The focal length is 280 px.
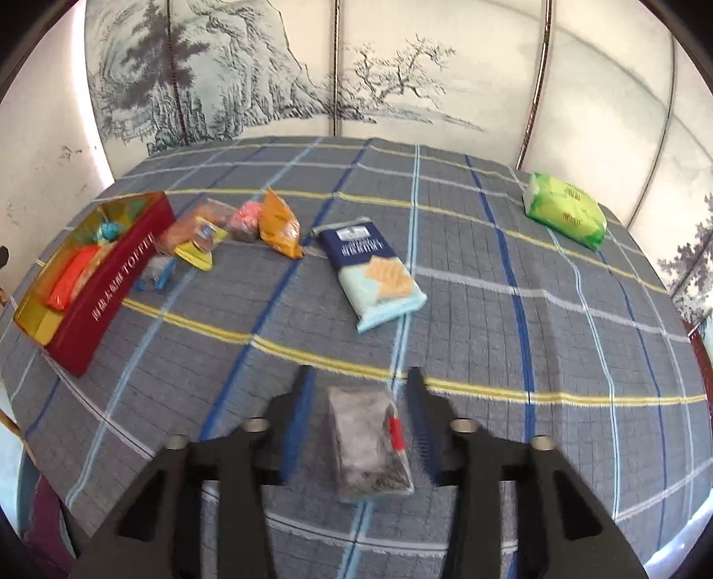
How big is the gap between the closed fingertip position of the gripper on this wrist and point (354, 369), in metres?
0.052

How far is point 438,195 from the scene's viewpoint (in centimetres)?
35.0

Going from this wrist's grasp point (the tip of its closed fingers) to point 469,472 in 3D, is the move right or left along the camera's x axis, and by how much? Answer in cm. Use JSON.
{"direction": "right", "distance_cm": 2.7}

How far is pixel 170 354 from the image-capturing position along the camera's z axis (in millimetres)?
179

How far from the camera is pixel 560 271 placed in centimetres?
26.0

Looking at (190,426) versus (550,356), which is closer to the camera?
(190,426)

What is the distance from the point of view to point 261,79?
515 millimetres

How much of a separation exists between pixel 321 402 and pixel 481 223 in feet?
0.920

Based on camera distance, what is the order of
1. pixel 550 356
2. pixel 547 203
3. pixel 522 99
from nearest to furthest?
pixel 550 356
pixel 547 203
pixel 522 99

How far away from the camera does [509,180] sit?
1.409 feet

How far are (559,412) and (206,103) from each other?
98.1 centimetres

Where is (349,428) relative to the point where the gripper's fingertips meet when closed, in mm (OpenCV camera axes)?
(-5, 28, 0)

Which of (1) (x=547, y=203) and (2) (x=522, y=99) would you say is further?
(2) (x=522, y=99)

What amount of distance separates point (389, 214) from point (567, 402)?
10.56 inches

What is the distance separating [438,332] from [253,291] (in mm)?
156

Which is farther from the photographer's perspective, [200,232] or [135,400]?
[200,232]

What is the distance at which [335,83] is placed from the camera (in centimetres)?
52.8

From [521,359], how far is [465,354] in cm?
5.1

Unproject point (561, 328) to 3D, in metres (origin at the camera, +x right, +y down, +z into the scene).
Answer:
(0.191, 0.025, 0.205)

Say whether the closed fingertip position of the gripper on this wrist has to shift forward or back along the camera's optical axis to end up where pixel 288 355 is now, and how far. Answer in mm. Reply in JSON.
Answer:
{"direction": "forward", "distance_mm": 56}

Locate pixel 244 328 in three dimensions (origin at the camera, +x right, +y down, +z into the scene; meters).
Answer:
(-0.088, 0.020, 0.199)

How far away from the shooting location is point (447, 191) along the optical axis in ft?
1.186

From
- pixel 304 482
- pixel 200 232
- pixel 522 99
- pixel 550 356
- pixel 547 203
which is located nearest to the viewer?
pixel 304 482

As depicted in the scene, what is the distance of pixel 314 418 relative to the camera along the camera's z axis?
0.517 ft

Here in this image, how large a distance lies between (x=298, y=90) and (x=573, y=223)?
686 mm

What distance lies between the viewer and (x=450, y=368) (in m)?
0.183

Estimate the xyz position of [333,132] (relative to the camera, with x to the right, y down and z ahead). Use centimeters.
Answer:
(-6.6, -45.4, 63.2)
